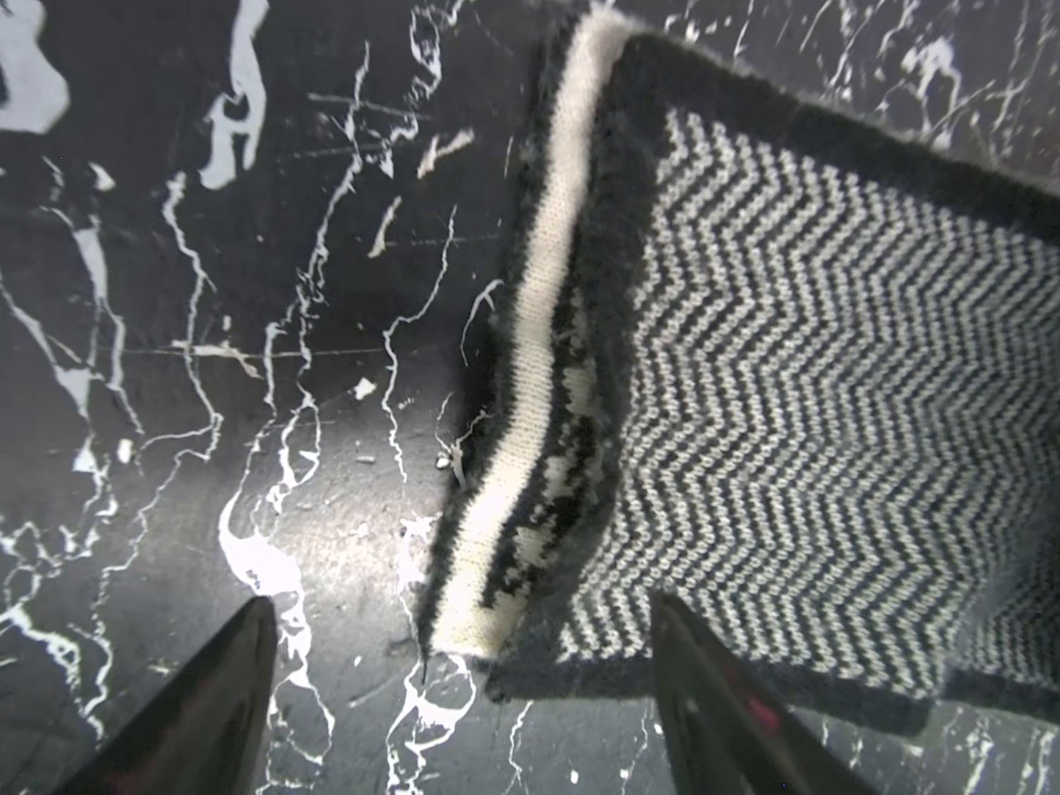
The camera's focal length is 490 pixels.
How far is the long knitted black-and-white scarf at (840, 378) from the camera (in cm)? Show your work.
Real size: about 21.6 cm
Opposite edges: (804, 705), (868, 127)
Size in the image = sqrt((868 - 804)^2 + (705 - 127)^2) = 582 px
Depth = focal length * real size / size in the image = 490 * 21.6 / 582 = 18.2 cm
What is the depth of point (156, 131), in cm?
12.8
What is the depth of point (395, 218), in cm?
14.5
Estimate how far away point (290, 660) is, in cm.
15.3
